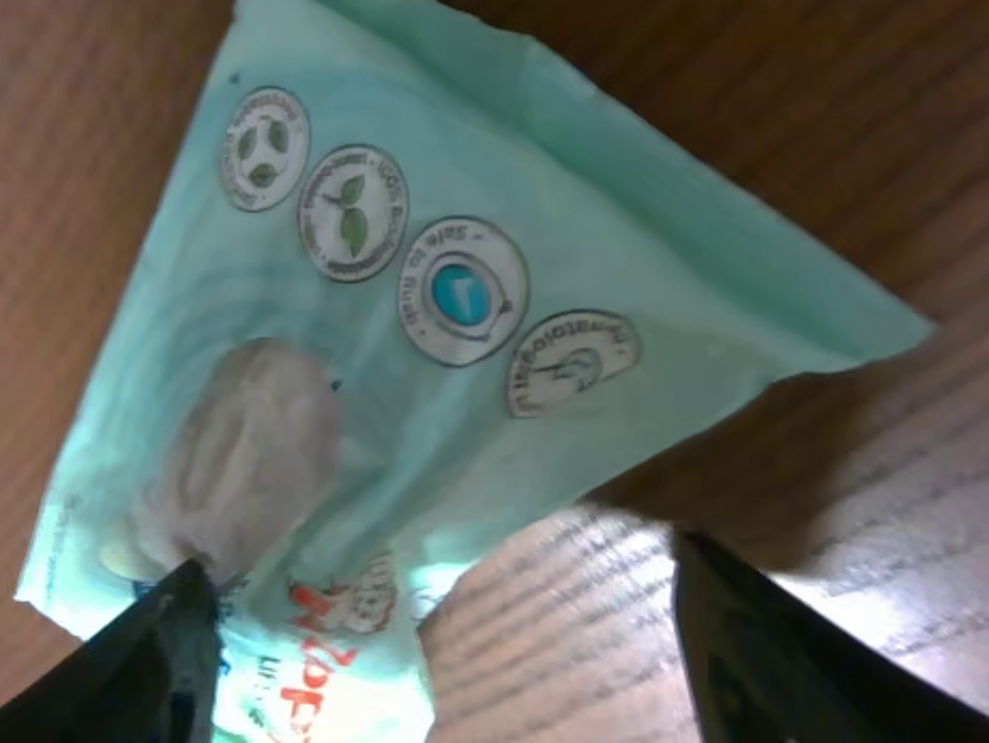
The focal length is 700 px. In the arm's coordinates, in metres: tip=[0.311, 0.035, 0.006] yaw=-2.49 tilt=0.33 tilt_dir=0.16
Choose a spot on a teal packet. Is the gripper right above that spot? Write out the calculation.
Teal packet: at (464, 295)
Where the gripper would land: (425, 609)
Gap right in the picture ≈ 0.007 m
Gap up in the picture ≈ 0.045 m
Picture right, in the arm's axes = (cos(yaw), sin(yaw)) = (cos(-2.49), sin(-2.49)) = (-0.795, -0.606)
Picture up, in the arm's axes = (-sin(yaw), cos(yaw)) = (0.606, -0.795)
Move = gap right × picture right + gap up × picture up = 0.007 × (-0.795, -0.606) + 0.045 × (0.606, -0.795) = (0.022, -0.040) m
New position = tip + move = (0.311, 0.035) + (0.022, -0.040) = (0.333, -0.005) m
Length of the move = √(0.022² + (-0.040)²) = 0.046 m
Lined up (within 0.02 m)? 0.046 ≥ 0.02, so no
